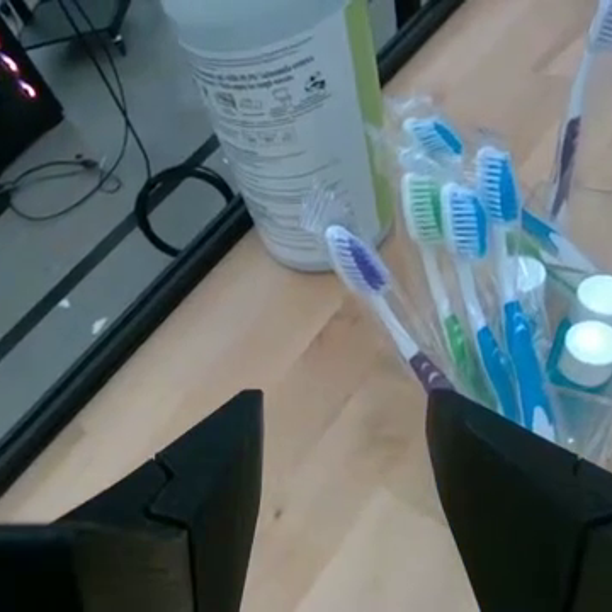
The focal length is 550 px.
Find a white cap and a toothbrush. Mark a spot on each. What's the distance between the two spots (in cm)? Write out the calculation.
White cap: at (590, 356), depth ≈ 22.9 cm
Toothbrush: at (497, 184), depth ≈ 20.3 cm
Difference in the image plane ≈ 8.2 cm
Depth difference = 22.9 - 20.3 = 2.6 cm
Total distance = √(difference in the image plane² + depth difference²) = √(8.2² + 2.6²) = 8.6 cm
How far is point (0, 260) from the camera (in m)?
1.866
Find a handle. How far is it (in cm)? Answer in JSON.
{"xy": [538, 415], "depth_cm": 23.9}
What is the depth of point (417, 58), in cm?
52.9
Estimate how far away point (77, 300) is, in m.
1.667
